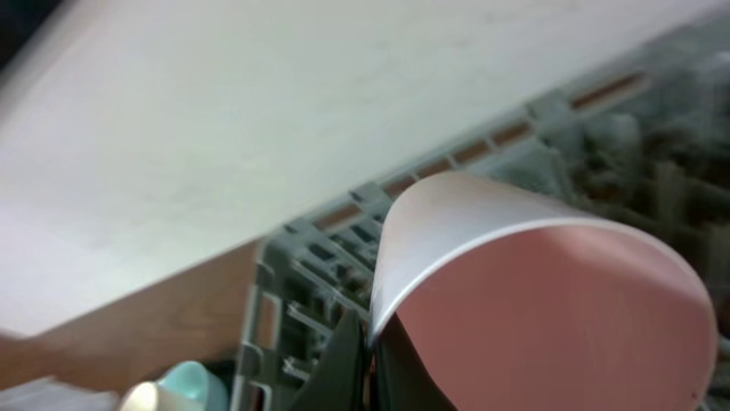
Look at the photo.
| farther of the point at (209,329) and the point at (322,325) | the point at (209,329) |
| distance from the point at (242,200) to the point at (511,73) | 41 cm |
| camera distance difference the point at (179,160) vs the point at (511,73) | 10 cm |
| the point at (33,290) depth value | 80 cm |
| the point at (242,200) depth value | 57 cm |
